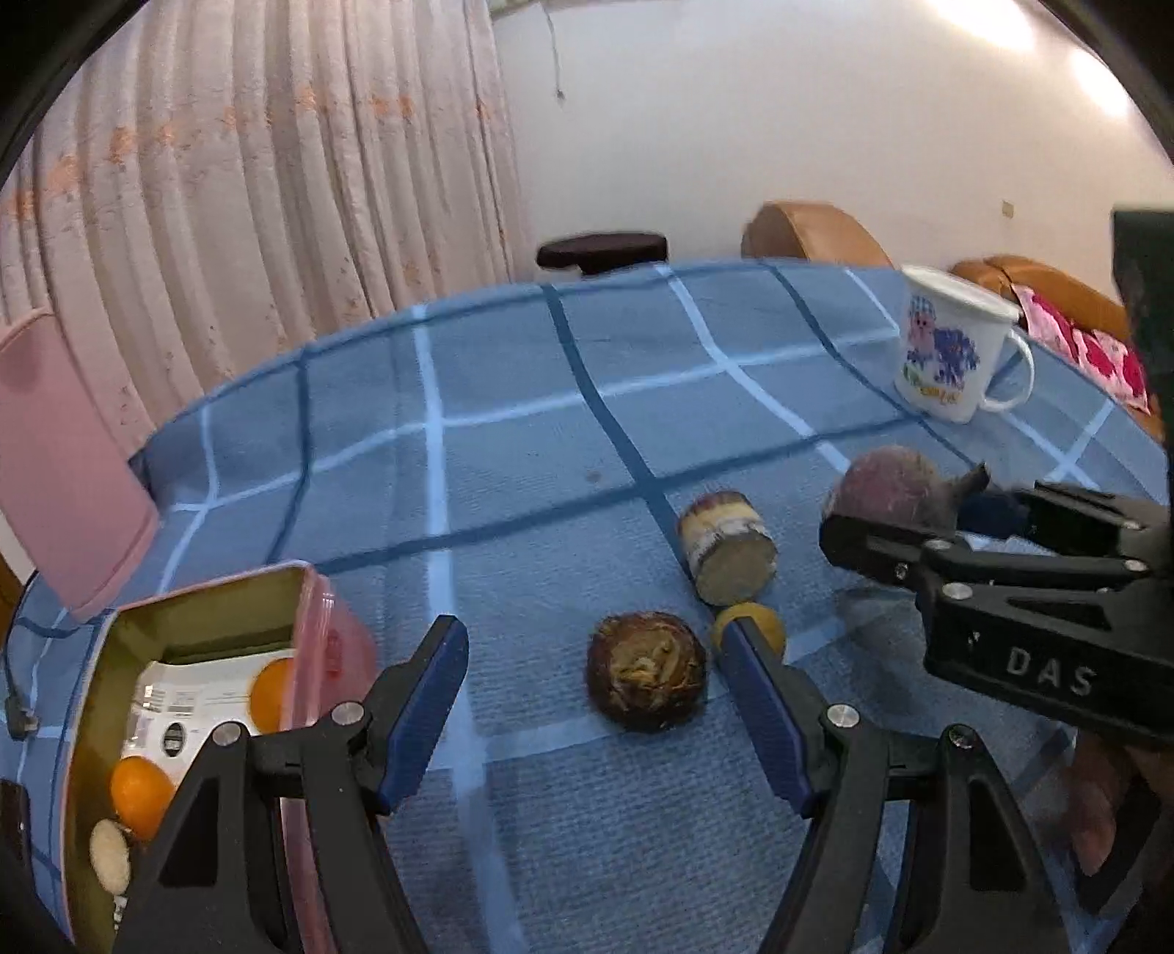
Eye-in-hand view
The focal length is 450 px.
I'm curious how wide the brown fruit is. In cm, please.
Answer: 4 cm.
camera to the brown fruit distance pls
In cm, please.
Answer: 13 cm.
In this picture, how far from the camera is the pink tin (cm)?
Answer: 13 cm.
